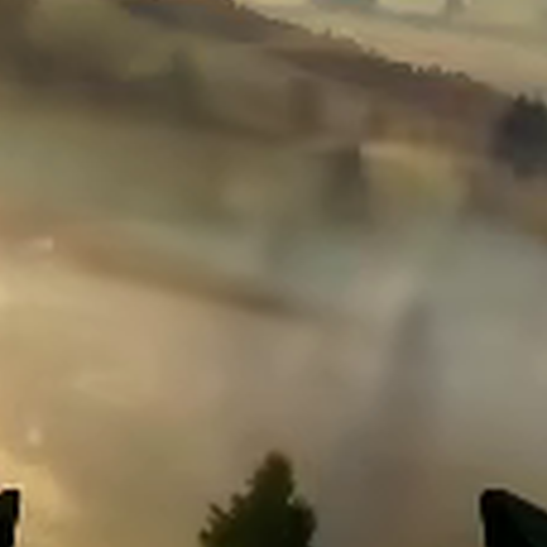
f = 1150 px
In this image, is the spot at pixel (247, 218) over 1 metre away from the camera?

Nope

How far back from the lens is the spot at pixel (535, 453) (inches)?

Approximately 19.1 inches

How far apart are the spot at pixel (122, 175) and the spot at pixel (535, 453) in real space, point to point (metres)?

Approximately 0.211 metres

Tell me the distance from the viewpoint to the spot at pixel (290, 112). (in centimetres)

Approximately 52.9 centimetres

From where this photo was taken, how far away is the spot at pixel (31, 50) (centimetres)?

Approximately 51.1 centimetres

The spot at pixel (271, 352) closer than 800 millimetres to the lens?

Yep

